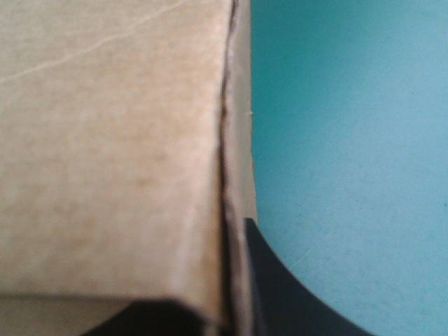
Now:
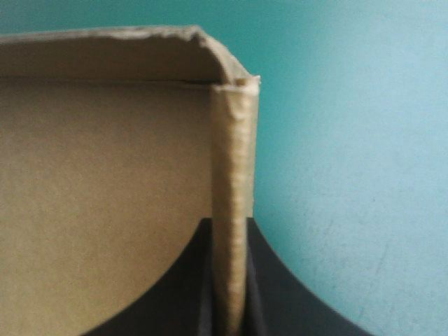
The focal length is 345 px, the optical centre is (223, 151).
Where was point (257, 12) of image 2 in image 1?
out of view
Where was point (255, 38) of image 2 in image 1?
out of view
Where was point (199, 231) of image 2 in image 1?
on the gripper
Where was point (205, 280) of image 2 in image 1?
on the gripper
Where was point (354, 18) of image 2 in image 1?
out of view
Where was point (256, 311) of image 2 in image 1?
on the gripper
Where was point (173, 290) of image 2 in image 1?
on the gripper
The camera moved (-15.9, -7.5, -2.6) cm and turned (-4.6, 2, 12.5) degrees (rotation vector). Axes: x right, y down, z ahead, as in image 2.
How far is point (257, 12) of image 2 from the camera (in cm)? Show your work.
Match in image 1: out of view, so can't triangulate
Depth by eye ≈ 40.1 cm
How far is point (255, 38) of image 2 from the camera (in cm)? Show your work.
Match in image 1: out of view, so can't triangulate
Depth by eye ≈ 38.9 cm
